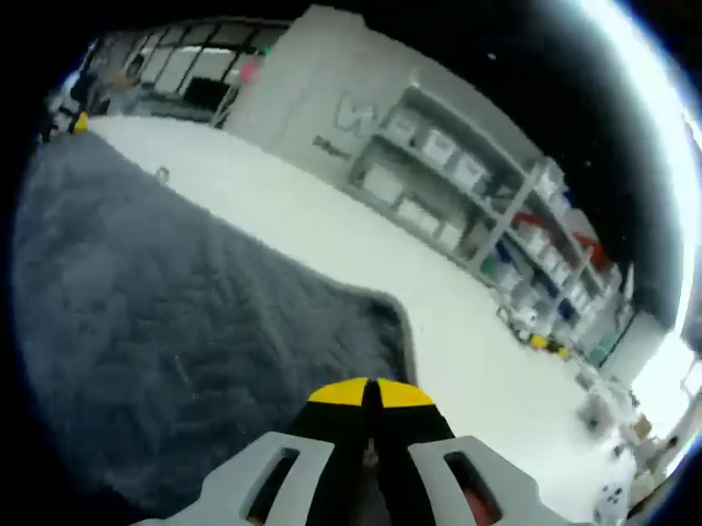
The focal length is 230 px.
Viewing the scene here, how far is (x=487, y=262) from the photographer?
263.9 cm

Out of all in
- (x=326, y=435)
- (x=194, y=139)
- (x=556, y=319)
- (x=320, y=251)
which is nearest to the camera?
(x=326, y=435)

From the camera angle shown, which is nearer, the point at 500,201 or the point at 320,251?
the point at 320,251

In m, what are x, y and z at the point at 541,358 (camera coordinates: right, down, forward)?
(0.528, 0.259, 0.521)

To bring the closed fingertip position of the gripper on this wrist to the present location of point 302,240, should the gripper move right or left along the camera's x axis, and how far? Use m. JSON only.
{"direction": "left", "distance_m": 0.098}

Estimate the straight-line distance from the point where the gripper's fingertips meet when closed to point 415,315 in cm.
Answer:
19.3

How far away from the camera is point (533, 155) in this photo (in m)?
2.219

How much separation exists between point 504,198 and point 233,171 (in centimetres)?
290.9

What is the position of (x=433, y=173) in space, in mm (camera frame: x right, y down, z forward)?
(760, -1116, 2375)

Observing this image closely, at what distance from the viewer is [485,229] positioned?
8.526 ft

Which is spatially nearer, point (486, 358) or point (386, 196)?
point (486, 358)

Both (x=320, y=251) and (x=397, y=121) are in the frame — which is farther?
(x=397, y=121)

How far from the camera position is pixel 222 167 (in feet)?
1.228

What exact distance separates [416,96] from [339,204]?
188.3 centimetres

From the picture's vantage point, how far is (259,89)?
1773 millimetres

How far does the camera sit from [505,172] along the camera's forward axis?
2065 millimetres

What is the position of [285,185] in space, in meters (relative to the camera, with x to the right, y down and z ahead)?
(-0.187, -0.204, 0.495)

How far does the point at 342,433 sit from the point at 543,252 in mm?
2960

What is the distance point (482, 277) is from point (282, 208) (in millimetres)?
2376

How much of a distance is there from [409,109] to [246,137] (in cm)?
185.0

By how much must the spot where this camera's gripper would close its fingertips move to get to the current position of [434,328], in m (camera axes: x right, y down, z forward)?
(0.085, 0.022, 0.184)

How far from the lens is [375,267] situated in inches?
14.93

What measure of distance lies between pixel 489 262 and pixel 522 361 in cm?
253.5

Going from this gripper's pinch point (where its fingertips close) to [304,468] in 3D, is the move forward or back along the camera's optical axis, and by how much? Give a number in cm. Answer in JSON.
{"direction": "back", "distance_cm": 7.8}

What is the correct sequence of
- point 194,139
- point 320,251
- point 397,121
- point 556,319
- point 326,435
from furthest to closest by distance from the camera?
point 556,319 > point 397,121 > point 194,139 > point 320,251 > point 326,435

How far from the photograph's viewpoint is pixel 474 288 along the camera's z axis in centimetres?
74.7

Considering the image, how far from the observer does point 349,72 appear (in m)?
1.879
